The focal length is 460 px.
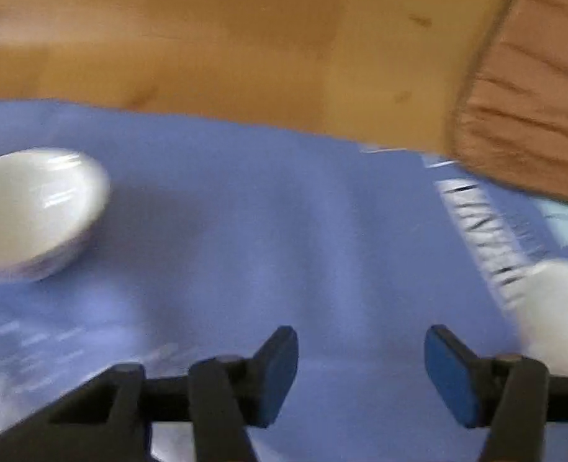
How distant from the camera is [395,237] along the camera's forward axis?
11.46 inches

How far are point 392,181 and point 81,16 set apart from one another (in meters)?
0.32

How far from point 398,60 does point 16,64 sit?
374 mm

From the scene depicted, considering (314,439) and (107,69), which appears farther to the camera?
(107,69)

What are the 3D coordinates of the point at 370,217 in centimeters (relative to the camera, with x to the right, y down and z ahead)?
(5.7, -0.9, 30.2)

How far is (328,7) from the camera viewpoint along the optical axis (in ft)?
1.24

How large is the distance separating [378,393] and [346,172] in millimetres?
182

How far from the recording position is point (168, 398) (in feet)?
0.30

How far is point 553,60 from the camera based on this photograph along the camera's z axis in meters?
0.38

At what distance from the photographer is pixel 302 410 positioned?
189 millimetres

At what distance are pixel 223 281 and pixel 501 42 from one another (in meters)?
0.34

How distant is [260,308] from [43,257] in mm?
108

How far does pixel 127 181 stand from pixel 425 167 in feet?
0.78

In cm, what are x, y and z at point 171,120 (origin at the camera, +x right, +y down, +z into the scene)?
(-9.1, -8.6, 35.3)

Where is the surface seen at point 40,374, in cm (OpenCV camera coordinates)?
(-11.1, 6.2, 17.9)

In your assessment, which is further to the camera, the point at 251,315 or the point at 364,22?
the point at 364,22

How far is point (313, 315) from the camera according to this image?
0.23 metres

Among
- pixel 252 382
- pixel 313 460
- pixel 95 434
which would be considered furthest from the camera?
pixel 313 460

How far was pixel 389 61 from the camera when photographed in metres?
0.41

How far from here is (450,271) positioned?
27.5 centimetres

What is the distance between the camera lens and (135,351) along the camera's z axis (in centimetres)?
19.8

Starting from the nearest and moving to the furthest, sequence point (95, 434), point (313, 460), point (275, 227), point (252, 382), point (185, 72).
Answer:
point (95, 434)
point (252, 382)
point (313, 460)
point (275, 227)
point (185, 72)

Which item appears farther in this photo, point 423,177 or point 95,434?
point 423,177
